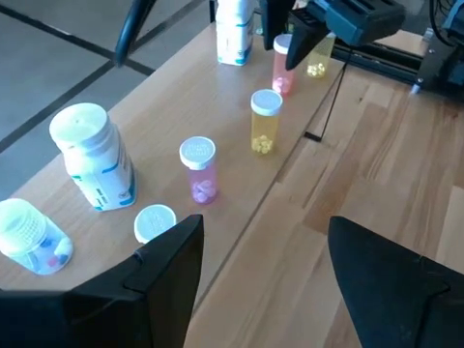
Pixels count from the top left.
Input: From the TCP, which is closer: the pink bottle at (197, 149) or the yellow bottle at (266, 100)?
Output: the pink bottle
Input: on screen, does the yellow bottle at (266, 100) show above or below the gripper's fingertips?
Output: above
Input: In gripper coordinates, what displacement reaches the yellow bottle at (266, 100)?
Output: 0.8 cm to the right; 2.6 cm up; 17.6 cm forward
